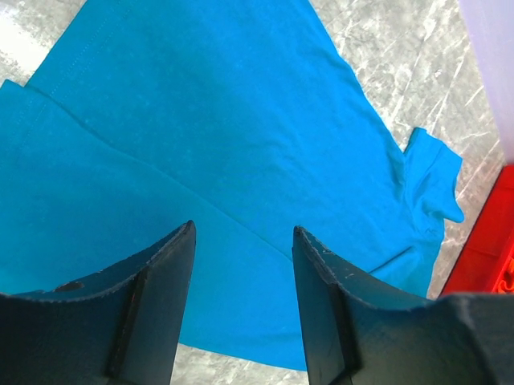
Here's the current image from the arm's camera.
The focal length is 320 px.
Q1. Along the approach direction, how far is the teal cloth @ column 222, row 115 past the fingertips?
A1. 0.138m

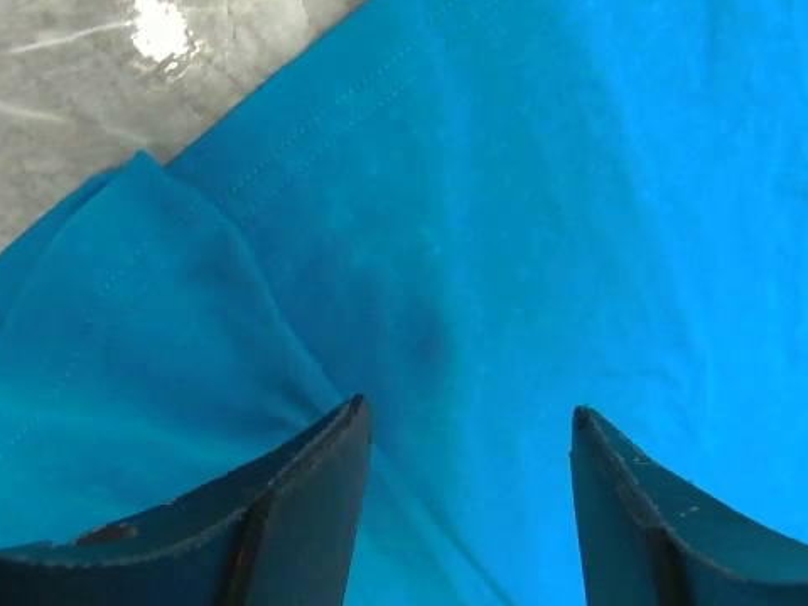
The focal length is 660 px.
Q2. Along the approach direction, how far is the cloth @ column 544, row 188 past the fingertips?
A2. 0.087m

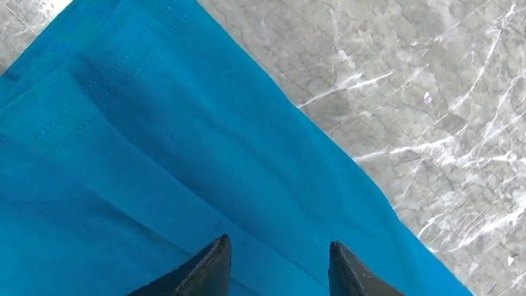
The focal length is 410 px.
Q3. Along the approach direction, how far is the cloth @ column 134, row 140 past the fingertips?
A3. 0.055m

